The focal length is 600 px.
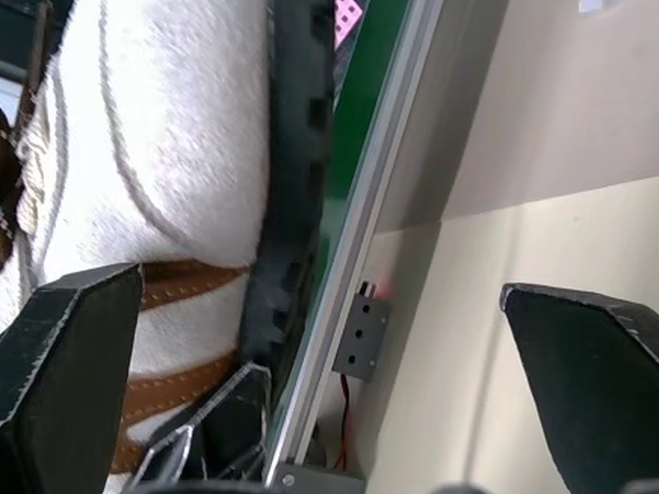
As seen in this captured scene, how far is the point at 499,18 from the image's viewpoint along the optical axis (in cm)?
42.6

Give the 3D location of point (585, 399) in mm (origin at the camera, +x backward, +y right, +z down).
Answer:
(-85, 35, 21)

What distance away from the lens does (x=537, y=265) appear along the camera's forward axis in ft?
1.042

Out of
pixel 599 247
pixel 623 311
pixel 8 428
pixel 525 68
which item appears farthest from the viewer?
pixel 525 68

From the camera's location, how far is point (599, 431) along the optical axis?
8.3 centimetres

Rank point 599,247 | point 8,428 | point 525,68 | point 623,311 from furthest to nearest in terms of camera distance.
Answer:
point 525,68 > point 599,247 > point 623,311 > point 8,428

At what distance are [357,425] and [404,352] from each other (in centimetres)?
6.8

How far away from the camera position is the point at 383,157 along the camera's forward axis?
0.387 meters

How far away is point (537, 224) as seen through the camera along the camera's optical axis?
329 millimetres

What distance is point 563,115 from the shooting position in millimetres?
339

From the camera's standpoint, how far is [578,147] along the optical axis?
1.052 feet

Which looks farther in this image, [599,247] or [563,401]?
[599,247]

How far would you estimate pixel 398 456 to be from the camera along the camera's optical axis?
374 mm

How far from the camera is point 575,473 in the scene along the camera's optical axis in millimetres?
88

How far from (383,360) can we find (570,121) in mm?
193

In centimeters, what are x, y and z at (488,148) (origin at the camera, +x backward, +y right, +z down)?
(-39.0, 10.0, -6.2)

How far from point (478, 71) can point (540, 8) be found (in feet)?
0.183

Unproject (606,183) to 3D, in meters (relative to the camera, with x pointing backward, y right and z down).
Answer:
(-0.296, 0.130, -0.030)

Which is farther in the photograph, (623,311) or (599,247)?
(599,247)

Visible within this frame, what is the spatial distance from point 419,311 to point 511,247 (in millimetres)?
85

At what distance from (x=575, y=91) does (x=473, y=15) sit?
14.9cm

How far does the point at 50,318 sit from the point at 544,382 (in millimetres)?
74

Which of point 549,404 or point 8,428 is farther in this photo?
point 549,404
